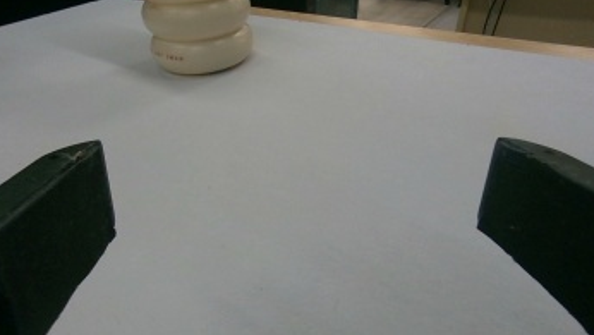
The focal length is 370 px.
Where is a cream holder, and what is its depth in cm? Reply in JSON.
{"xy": [194, 12], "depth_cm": 32.2}
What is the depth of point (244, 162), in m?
0.24
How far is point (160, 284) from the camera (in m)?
0.17
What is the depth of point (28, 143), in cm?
27.8
